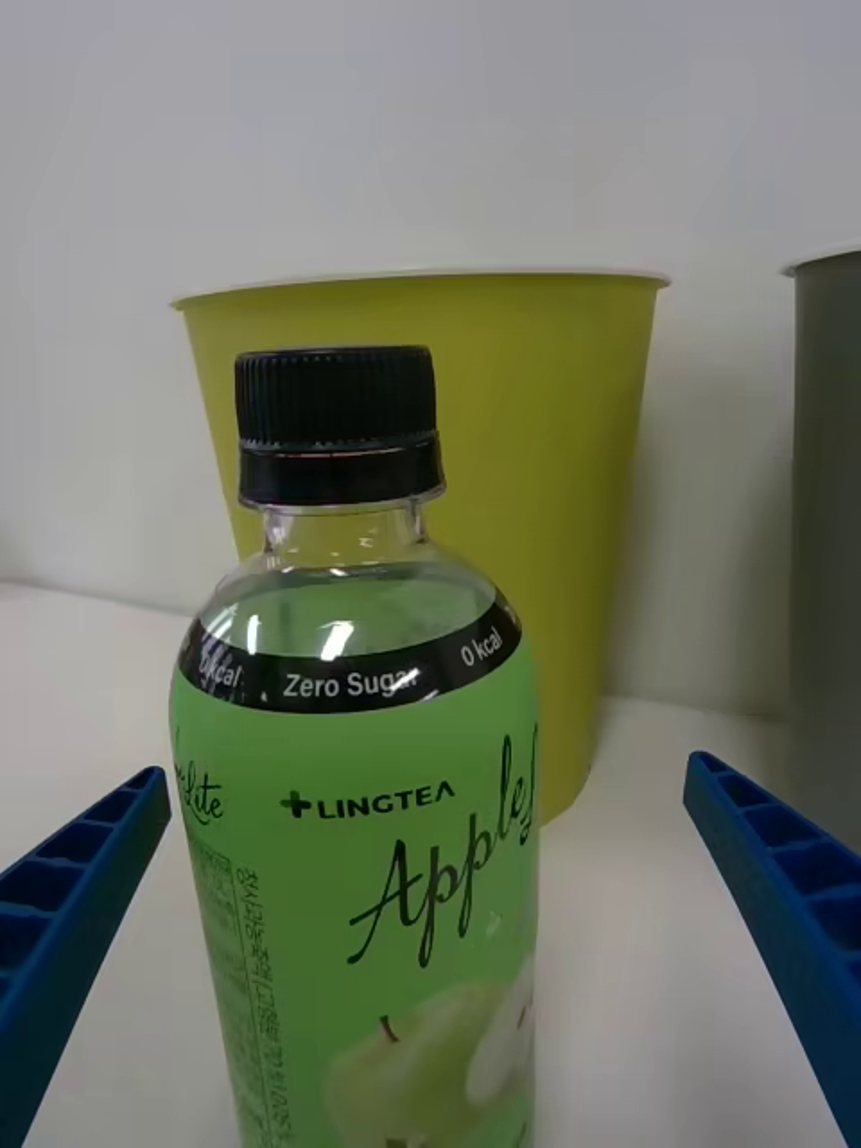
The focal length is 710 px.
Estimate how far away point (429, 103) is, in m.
0.360
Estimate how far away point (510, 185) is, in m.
0.358
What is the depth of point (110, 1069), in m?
0.215
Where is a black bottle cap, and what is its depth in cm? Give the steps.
Pixel: (296, 424)
Edges: (238, 429), (434, 422)
Size in the image = √((434 - 238)² + (429 - 422)²) = 196 px
Physical size ≈ 2.9 cm
Depth = focal length · physical size / size in the image = 710 · 2.9 / 196 = 10.5 cm
